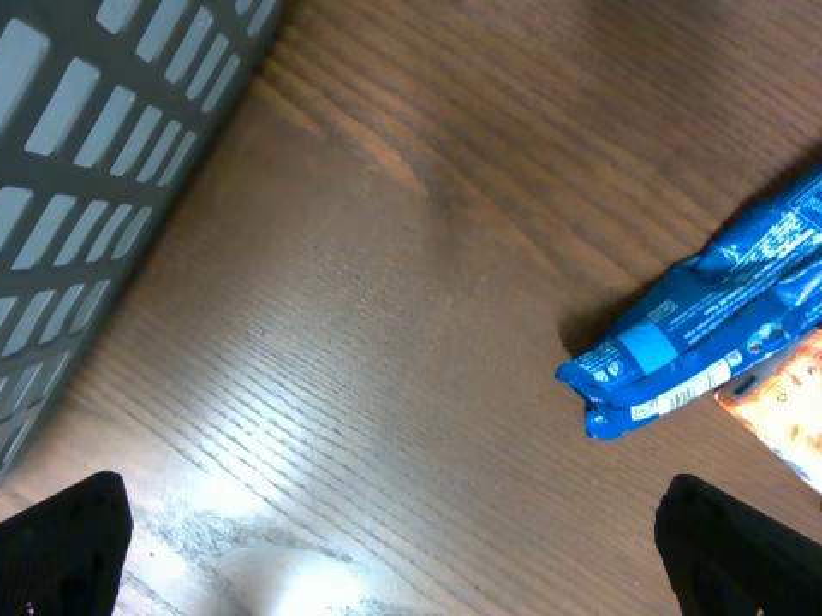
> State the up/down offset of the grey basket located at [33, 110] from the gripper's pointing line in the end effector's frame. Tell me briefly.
2.2 inches up in the wrist view.
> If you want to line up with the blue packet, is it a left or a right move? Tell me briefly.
right
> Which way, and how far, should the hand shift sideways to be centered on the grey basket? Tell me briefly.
It comes to 3.3 inches left.
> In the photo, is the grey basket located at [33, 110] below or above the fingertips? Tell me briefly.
In the photo, the grey basket located at [33, 110] is above the fingertips.
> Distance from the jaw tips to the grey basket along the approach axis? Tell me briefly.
2.7 inches in the pointing direction.
